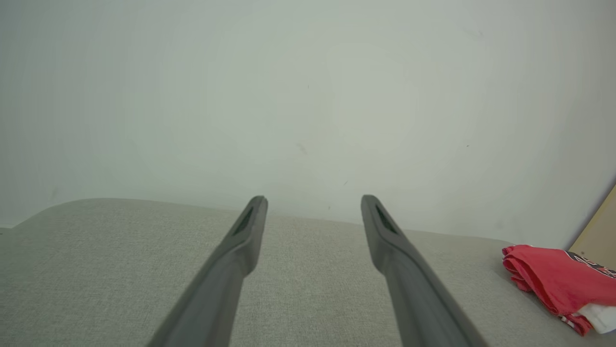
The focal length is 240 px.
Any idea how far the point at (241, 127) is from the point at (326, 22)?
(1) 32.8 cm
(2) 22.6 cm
1
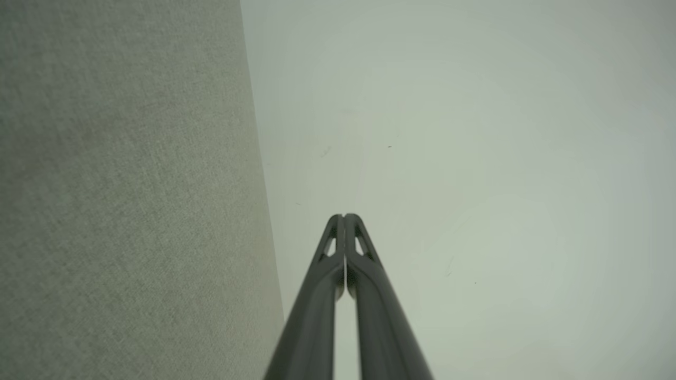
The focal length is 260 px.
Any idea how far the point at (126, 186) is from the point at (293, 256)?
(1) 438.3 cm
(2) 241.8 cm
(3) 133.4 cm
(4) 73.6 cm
4
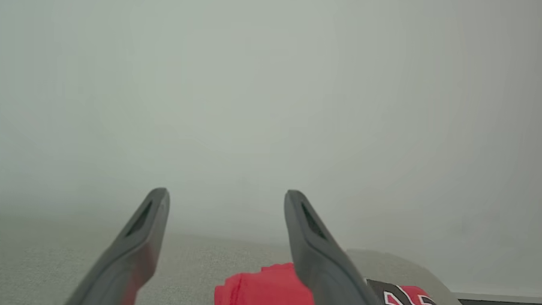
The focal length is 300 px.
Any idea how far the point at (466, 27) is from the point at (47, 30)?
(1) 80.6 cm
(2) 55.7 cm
1
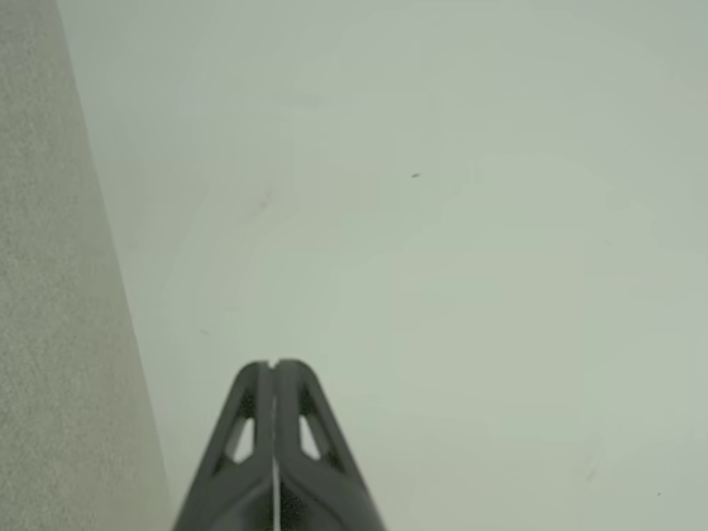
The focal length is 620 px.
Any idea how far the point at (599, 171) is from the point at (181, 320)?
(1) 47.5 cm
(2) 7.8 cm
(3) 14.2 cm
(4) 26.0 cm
1
